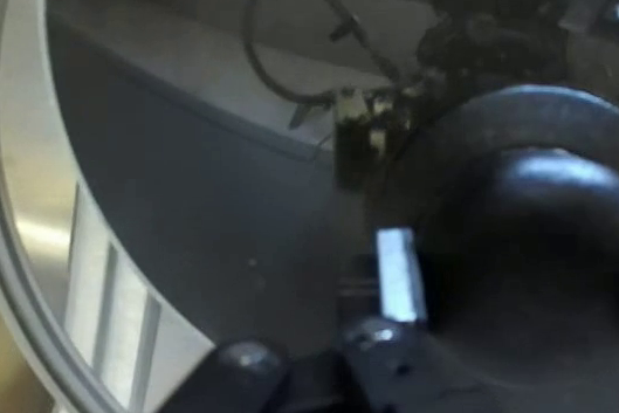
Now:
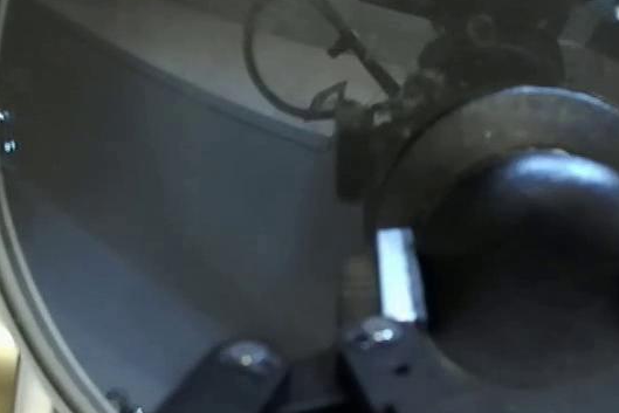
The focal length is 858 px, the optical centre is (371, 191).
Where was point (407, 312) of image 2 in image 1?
moved
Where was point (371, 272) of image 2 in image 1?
moved
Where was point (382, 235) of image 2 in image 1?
moved
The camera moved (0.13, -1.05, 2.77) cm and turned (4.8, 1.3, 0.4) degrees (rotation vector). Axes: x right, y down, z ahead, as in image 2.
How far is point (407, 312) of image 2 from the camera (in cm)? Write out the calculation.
Match in image 1: it moved, so can't triangulate
Estimated depth ≈ 13.4 cm
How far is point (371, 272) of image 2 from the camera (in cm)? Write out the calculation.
Match in image 1: it moved, so can't triangulate
Estimated depth ≈ 15.7 cm
